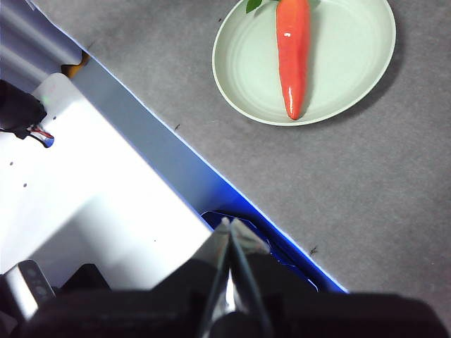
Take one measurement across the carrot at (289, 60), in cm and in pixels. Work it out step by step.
True size ~ 3.1 cm
Edges: (278, 60), (307, 60)
Apparent size = 307 - 278 = 29 px
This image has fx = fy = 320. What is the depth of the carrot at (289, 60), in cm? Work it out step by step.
Depth = focal length * true size / apparent size = 320 * 3.1 / 29 = 34.2 cm
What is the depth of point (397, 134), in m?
0.315
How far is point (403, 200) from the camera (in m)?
0.297
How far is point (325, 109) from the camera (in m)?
0.337
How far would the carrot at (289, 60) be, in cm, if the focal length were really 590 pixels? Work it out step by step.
Depth = focal length * true size / apparent size = 590 * 3.1 / 29 = 63.1 cm
